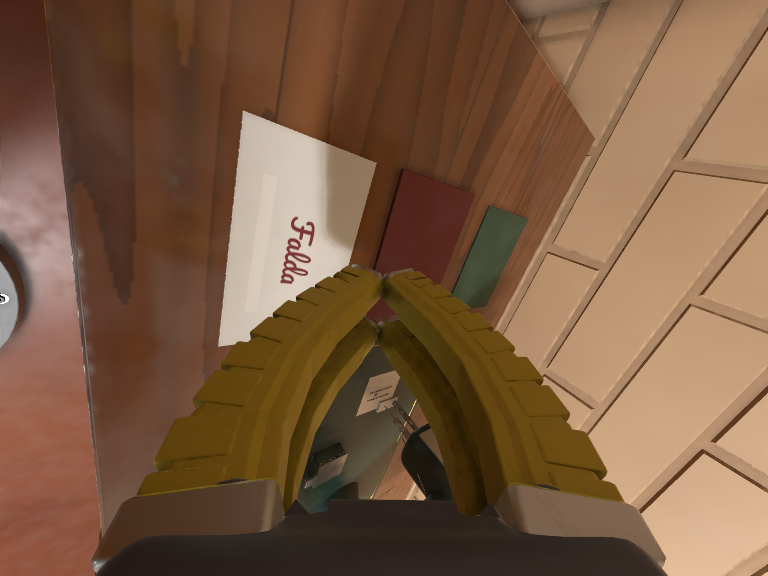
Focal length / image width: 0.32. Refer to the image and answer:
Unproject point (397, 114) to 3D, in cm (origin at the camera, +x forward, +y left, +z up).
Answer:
(16.3, -0.8, 10.5)

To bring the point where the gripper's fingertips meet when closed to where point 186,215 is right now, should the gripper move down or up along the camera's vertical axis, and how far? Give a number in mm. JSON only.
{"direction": "up", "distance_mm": 43}

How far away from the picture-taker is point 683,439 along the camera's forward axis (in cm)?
31.5

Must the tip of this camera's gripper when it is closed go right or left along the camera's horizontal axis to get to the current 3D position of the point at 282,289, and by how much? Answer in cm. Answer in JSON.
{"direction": "left", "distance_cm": 6.2}

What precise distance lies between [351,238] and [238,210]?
0.231 ft

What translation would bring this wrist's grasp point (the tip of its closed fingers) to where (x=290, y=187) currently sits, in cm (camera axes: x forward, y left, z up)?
(-0.2, 4.8, 6.4)

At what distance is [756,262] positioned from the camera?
277mm

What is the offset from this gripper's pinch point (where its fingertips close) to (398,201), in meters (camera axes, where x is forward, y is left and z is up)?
(0.044, -0.013, 0.071)

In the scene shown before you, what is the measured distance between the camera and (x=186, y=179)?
0.387 ft

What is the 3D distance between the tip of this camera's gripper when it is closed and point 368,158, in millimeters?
91

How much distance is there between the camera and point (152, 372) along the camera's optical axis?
5.79 inches

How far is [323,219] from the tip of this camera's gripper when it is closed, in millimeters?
65

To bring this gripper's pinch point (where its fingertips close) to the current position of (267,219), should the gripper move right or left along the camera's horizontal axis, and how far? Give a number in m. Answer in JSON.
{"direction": "left", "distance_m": 0.060}

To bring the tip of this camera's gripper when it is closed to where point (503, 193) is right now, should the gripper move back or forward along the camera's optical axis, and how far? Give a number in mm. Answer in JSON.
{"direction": "forward", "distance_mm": 122}

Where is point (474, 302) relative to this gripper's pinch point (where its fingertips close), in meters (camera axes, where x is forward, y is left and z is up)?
(0.188, -0.115, -0.008)

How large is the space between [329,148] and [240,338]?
12.5 centimetres

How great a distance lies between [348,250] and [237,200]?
7.4 centimetres

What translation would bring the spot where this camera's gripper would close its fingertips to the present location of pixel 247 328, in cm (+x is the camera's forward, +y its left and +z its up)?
(2.2, 8.3, -1.6)

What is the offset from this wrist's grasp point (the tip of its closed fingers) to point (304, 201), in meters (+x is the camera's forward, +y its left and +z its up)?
(0.006, 0.043, 0.059)

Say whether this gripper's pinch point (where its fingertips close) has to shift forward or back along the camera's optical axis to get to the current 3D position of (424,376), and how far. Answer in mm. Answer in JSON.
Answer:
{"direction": "back", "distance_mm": 29}
